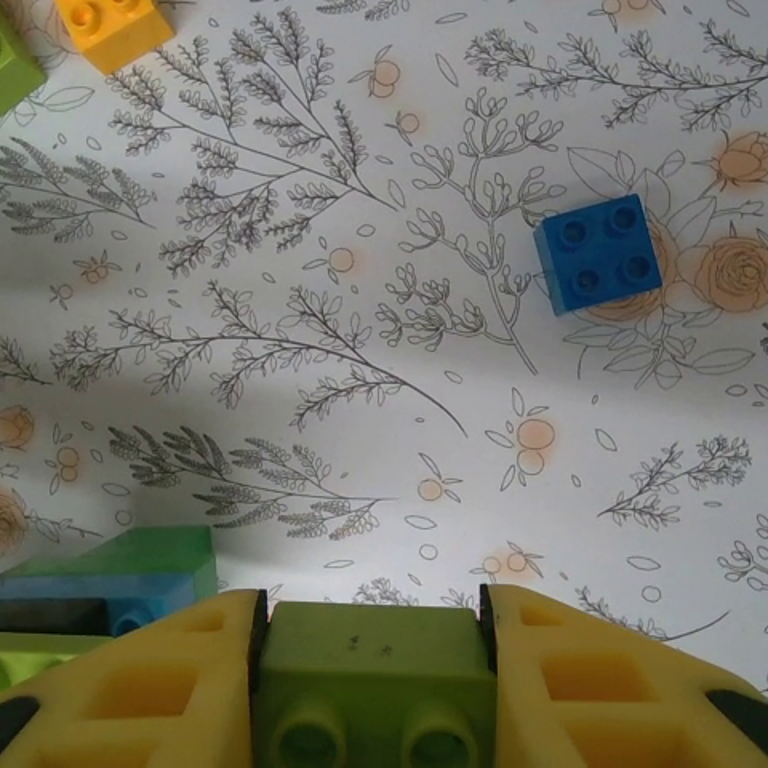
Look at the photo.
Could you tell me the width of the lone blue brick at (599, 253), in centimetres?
3.4 cm
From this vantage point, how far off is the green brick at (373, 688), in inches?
That's 3.0 in.
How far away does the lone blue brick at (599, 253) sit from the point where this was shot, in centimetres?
The lone blue brick at (599, 253) sits about 20.0 cm away.
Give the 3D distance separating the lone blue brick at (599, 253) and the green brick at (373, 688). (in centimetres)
Somewhere around 16.5 cm.
